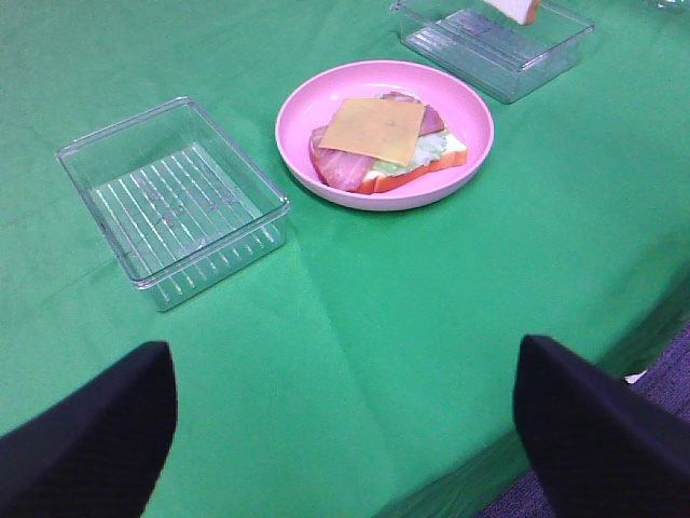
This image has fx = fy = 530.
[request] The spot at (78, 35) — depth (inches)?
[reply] 28.0
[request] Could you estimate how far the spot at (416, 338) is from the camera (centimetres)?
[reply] 40.1
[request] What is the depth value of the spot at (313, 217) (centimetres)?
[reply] 48.3
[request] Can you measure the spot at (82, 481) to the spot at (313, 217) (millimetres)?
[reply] 407
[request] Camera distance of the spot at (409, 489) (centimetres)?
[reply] 33.5
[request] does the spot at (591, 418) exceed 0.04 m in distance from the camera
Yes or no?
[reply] yes
